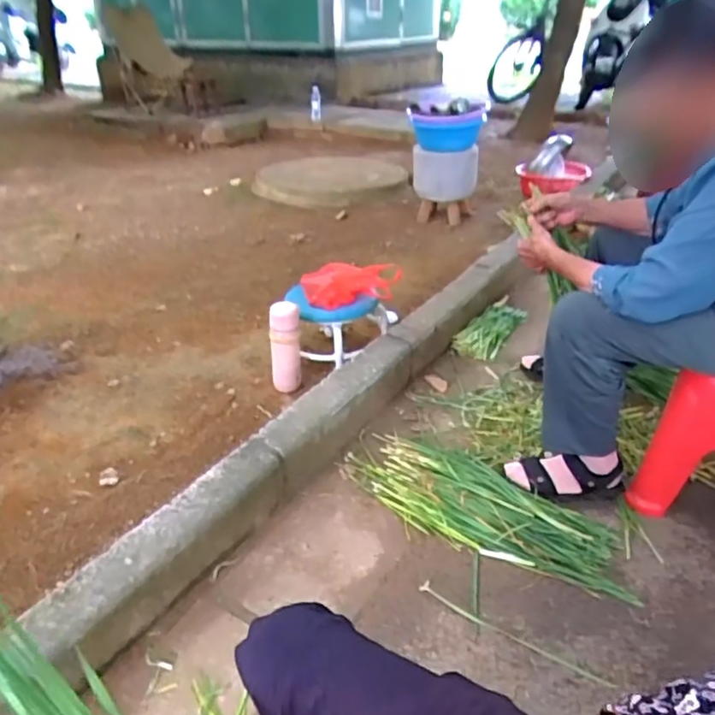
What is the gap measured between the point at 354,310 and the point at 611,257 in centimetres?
63.8

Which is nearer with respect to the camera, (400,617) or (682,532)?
(400,617)

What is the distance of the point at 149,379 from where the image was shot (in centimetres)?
162.4

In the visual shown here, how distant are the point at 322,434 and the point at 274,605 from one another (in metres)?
0.370

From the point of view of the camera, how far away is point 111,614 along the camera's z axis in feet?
2.821

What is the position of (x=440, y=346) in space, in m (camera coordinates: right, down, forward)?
(0.248, -0.032, 1.739)

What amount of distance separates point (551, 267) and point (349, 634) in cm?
86.1

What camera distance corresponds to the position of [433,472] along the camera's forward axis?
1.240 meters

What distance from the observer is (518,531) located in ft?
3.635

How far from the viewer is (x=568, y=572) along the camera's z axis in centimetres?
104.1

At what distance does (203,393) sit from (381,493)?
600 millimetres

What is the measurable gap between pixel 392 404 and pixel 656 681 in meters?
0.834

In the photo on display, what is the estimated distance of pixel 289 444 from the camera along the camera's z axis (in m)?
1.180

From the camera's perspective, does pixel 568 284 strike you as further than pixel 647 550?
Yes

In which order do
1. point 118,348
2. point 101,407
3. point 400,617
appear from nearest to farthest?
1. point 400,617
2. point 101,407
3. point 118,348

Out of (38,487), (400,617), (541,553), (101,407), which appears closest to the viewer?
(400,617)

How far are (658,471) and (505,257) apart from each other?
1198 millimetres

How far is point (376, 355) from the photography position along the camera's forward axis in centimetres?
153.4

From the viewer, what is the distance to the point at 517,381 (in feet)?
5.334

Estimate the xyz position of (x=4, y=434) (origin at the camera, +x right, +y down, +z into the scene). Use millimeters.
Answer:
(-816, 179, 1351)

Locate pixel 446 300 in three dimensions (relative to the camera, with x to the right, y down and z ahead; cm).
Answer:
(27.8, -17.7, 181.6)

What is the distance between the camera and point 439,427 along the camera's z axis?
143.5 centimetres
